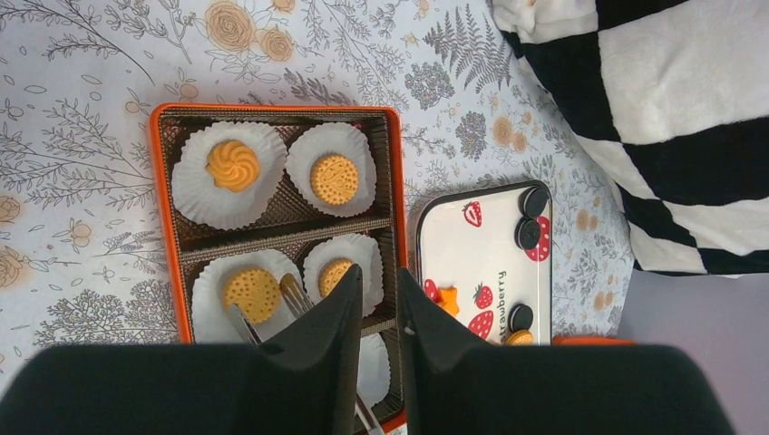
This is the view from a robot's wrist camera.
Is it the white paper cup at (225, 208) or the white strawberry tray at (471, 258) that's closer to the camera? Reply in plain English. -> Of the white strawberry tray at (471, 258) and the white paper cup at (225, 208), the one nearer the lens is the white paper cup.
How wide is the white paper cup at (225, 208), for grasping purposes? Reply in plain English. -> For the white paper cup at (225, 208), the width is 76 millimetres.
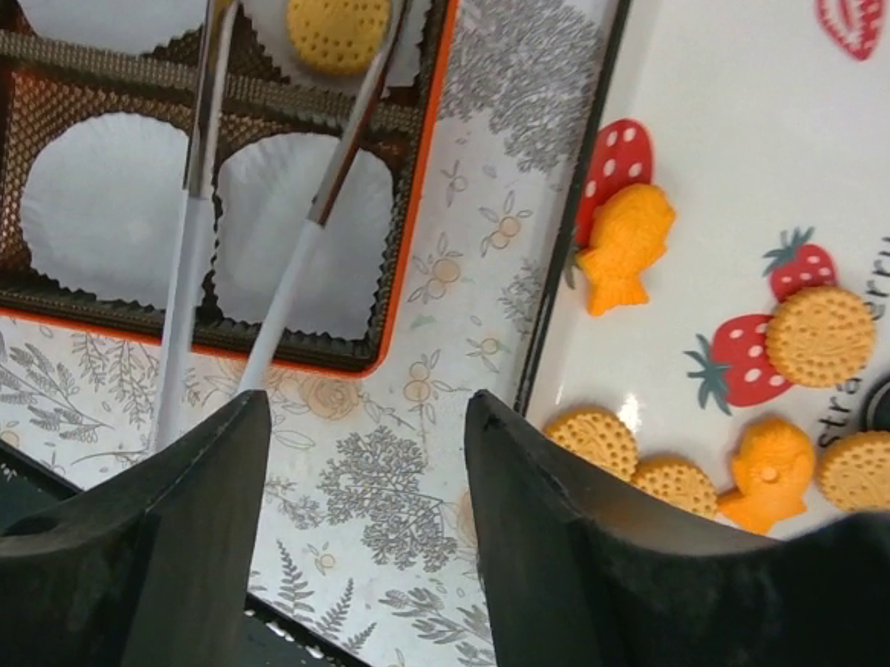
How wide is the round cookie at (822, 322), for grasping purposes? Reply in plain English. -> For the round cookie at (822, 322), the width is 50 millimetres.
